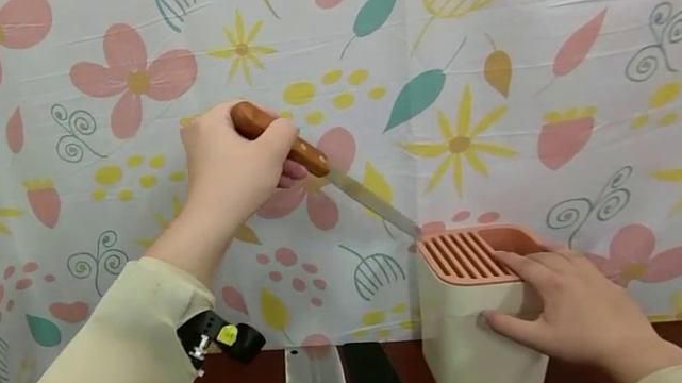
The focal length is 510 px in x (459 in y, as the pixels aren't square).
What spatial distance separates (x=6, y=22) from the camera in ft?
1.68

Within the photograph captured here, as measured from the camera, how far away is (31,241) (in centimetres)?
64.5

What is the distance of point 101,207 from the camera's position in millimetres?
623

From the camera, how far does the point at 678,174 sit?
0.73 metres

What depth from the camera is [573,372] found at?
0.72 meters

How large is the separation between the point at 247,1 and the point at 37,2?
23.2 cm

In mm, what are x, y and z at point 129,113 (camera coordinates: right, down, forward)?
(-253, -108, 583)

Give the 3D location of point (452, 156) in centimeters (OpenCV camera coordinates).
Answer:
(12.5, -4.4, 66.3)

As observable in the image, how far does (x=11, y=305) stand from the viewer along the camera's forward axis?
64.0 centimetres

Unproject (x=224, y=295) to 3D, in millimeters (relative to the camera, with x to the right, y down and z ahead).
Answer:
(-166, 168, 711)

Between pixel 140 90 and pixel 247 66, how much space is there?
13.3cm

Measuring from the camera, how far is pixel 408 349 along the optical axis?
770mm

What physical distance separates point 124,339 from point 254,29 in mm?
399

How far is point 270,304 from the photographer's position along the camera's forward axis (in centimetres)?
72.9

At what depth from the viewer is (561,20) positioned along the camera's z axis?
0.58m

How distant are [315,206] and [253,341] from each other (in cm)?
31.6

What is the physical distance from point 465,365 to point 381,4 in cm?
46.5
